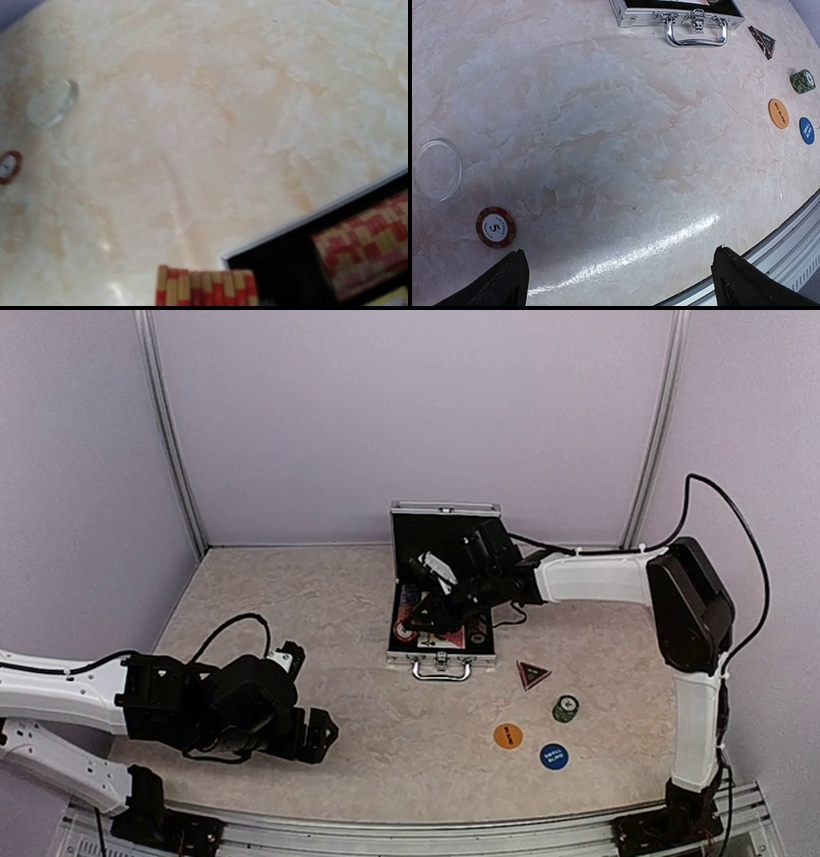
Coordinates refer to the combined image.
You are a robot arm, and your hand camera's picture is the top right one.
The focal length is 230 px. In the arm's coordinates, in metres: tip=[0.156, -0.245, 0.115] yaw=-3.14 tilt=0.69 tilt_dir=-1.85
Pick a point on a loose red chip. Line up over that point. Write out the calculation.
Loose red chip: at (495, 226)
Spot straight below the gripper: (592, 232)
Gap right in the picture ≈ -0.091 m
Gap up in the picture ≈ 0.003 m
Picture right, in the arm's axes = (cos(yaw), sin(yaw)) = (cos(-3.14), sin(-3.14)) = (-1.000, -0.002)
Picture up, in the arm's axes = (-sin(yaw), cos(yaw)) = (0.002, -1.000)
Move = gap right * picture right + gap up * picture up = -0.091 * (-1.000, -0.002) + 0.003 * (0.002, -1.000) = (0.091, -0.003) m
New position = tip + move = (0.156, -0.245) + (0.091, -0.003) = (0.247, -0.248) m
Length of the move = sqrt(0.091^2 + (-0.003)^2) = 0.091 m
Lined up before the move (within 0.02 m)? 0.091 >= 0.02, so no
